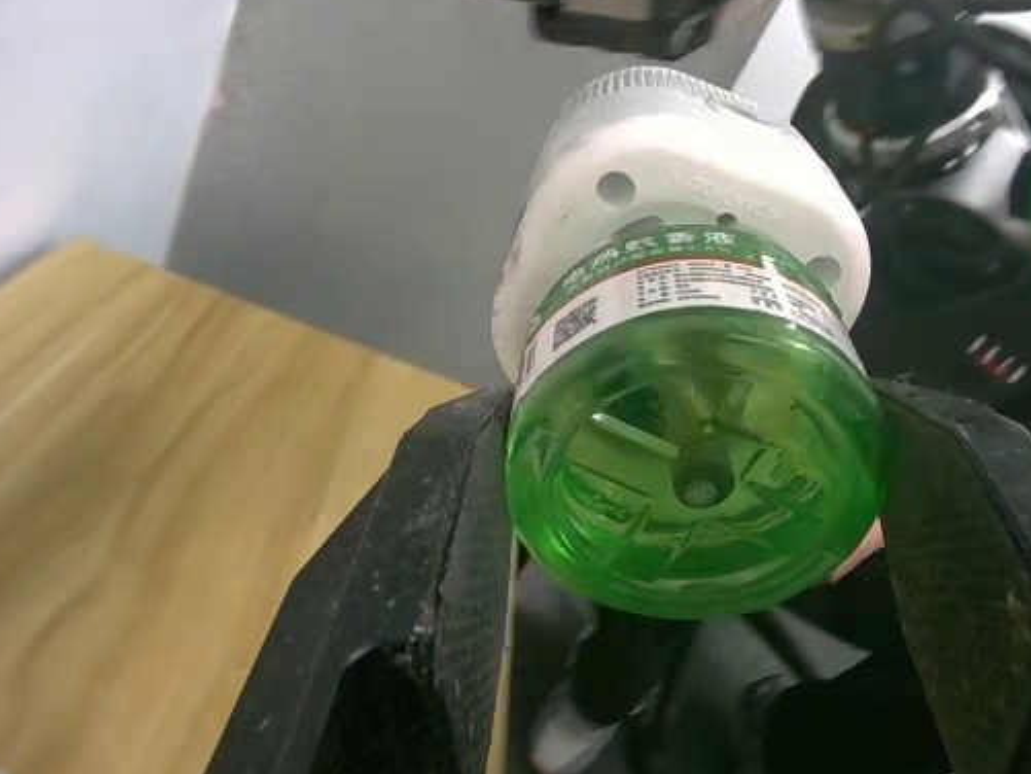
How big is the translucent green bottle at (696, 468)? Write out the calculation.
True size ≈ 4.6 cm
Edges: (696, 227), (696, 616)
Size in the image = 616 - 227 = 389 px
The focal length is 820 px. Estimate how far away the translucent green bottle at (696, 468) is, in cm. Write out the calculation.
Distance from the camera = focal length * true size / size in the image = 820 * 4.6 / 389 = 9.7 cm
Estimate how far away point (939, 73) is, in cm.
30.0
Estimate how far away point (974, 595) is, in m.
0.069
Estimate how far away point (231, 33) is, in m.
0.620
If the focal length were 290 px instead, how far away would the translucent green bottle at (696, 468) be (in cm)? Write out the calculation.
Distance from the camera = focal length * true size / size in the image = 290 * 4.6 / 389 = 3.4 cm
